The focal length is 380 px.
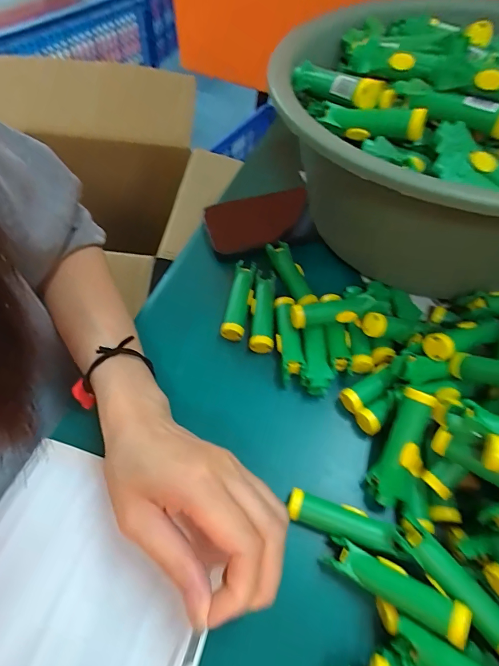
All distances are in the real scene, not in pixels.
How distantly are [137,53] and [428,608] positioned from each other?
7.516 ft

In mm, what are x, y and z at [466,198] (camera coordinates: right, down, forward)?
(124, -77, 217)

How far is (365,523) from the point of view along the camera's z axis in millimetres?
253

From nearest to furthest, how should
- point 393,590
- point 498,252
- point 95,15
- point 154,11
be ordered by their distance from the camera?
point 393,590 < point 498,252 < point 95,15 < point 154,11

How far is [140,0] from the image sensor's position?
180.2 cm

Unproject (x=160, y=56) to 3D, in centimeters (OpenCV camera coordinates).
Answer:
(-50.6, -156.2, 215.0)

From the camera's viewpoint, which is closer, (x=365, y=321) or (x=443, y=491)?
(x=443, y=491)

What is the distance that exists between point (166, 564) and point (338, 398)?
0.173 metres

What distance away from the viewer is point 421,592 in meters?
0.218

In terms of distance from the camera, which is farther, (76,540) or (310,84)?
(310,84)

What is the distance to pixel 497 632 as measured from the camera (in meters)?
0.206

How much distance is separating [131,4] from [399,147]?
2.168 metres

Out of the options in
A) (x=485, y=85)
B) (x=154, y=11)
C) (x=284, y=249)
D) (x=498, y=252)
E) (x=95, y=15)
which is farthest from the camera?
(x=154, y=11)

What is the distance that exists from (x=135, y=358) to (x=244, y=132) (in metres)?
1.305

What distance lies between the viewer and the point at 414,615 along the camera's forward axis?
215 millimetres

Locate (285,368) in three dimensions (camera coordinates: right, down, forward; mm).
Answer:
(29, 29, 310)

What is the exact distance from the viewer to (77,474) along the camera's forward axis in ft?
0.927

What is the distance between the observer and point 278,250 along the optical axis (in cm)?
37.9

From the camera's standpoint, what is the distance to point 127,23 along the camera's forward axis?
1750 mm

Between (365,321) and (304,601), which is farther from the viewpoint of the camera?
(365,321)

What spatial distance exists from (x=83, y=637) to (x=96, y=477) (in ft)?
0.306

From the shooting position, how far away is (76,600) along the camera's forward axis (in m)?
0.246

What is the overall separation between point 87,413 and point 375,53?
1.156ft
